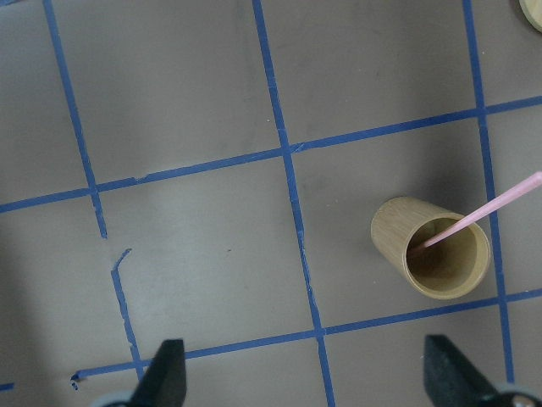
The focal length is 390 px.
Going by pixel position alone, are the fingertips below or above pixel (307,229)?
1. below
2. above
1.
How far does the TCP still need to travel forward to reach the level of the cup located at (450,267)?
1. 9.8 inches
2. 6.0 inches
1.
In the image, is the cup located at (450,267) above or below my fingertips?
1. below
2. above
2.
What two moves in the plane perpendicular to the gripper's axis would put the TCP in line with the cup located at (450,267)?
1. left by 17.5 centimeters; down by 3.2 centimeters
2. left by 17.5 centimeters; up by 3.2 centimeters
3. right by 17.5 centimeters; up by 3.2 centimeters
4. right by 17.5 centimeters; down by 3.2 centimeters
4.
